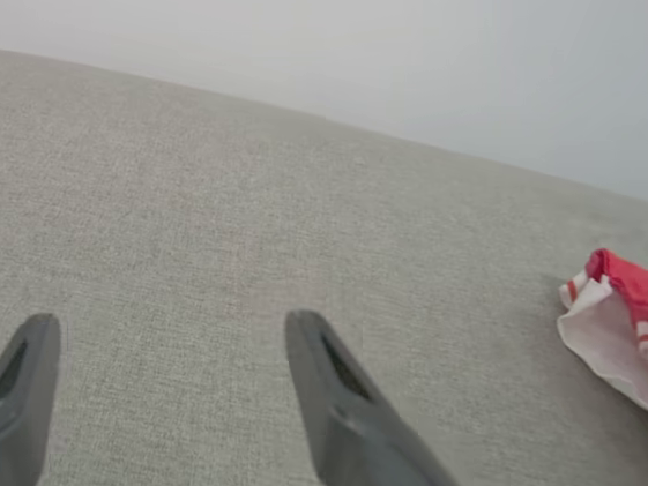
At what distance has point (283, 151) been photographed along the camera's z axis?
38.5cm

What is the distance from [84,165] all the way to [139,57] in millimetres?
328

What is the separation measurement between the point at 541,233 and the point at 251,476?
249mm

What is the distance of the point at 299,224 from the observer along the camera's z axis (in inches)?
12.73

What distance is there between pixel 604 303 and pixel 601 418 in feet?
0.18

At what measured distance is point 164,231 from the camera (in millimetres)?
286

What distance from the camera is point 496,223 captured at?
37.7 centimetres

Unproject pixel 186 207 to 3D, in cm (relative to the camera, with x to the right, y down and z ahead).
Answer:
(-7.5, -2.0, 30.7)

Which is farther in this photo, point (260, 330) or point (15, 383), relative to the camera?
point (260, 330)

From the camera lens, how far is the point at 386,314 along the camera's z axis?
0.29 m

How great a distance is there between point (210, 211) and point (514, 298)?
16.5 centimetres

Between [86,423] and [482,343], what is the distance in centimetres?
18.7

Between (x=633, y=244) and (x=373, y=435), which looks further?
(x=633, y=244)

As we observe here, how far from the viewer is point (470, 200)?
394 mm

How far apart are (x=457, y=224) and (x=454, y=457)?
0.520 ft

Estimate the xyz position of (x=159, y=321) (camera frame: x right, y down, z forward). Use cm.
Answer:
(-7.0, 3.5, 24.1)

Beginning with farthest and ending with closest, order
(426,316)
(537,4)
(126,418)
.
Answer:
(537,4) → (426,316) → (126,418)

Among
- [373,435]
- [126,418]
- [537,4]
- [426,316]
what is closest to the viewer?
[373,435]

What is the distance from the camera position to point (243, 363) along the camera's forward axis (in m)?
0.24

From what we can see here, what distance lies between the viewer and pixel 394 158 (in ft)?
1.36

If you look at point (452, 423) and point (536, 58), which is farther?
point (536, 58)

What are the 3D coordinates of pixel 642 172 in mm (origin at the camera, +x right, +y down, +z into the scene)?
(374, -85, 780)

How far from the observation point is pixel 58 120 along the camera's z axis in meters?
0.35
